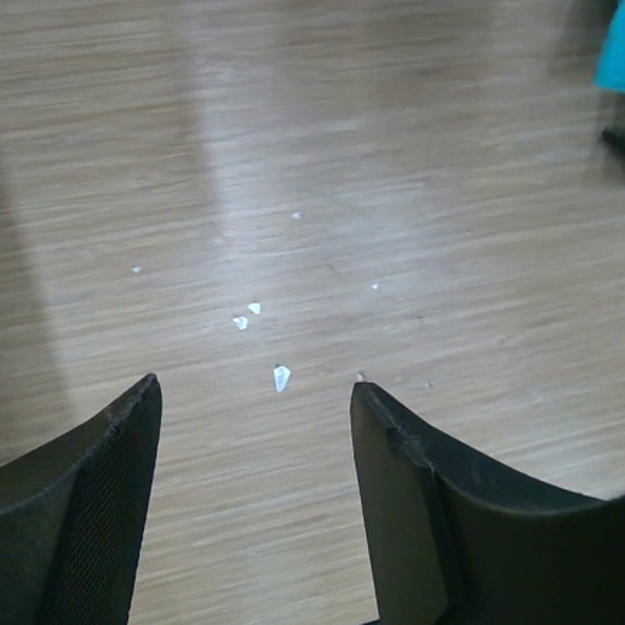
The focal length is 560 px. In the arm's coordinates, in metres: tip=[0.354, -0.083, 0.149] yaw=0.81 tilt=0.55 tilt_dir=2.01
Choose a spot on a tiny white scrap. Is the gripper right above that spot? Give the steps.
Tiny white scrap: at (281, 374)
Where the gripper would land: (202, 260)
Gap right in the image: about 0.041 m
Gap up in the image: about -0.068 m
Image right, in the arm's axes = (cos(yaw), sin(yaw)) = (cos(0.81), sin(0.81)) = (0.689, 0.724)
Image up, in the arm's axes = (-sin(yaw), cos(yaw)) = (-0.724, 0.689)
Move = gap right * image right + gap up * image up = 0.041 * (0.689, 0.724) + (-0.068) * (-0.724, 0.689) = (0.077, -0.017) m
New position = tip + move = (0.354, -0.083) + (0.077, -0.017) = (0.431, -0.100) m
Length of the move = sqrt(0.077^2 + (-0.017)^2) = 0.079 m
Lined up (within 0.02 m)? 0.079 >= 0.02, so no
